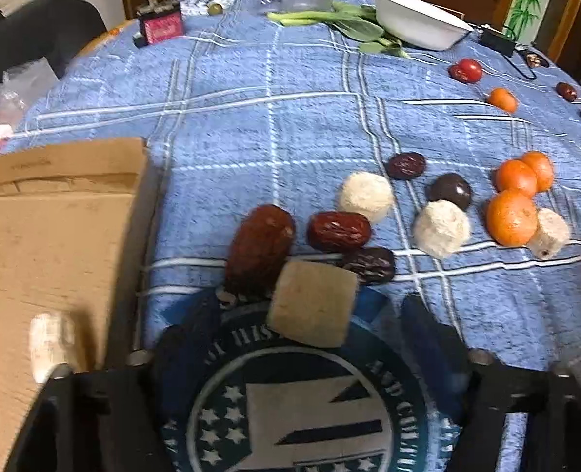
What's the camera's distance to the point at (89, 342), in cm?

11.4

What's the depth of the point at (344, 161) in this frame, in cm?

18.7

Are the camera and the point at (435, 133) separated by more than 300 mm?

No.

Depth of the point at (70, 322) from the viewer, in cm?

10.2

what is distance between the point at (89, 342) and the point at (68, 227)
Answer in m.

0.076

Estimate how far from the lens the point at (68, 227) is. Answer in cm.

14.8

